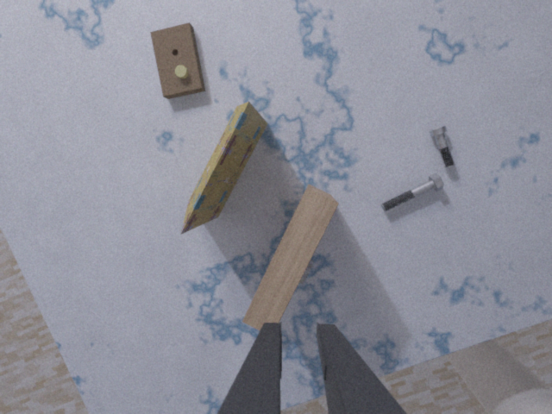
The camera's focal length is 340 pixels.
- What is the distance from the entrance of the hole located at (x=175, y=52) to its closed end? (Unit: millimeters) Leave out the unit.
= 6
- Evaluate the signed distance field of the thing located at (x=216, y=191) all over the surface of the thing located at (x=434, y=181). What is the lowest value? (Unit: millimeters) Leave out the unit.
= 146
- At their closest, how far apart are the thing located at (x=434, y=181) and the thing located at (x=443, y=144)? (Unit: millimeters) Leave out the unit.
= 10
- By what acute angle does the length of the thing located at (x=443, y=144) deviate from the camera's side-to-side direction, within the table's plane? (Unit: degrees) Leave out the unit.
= 70
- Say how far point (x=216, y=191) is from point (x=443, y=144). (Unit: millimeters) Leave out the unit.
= 227
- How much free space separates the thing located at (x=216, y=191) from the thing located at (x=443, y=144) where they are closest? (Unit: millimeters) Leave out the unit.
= 166
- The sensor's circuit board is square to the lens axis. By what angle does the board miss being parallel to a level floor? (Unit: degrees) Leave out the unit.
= 8
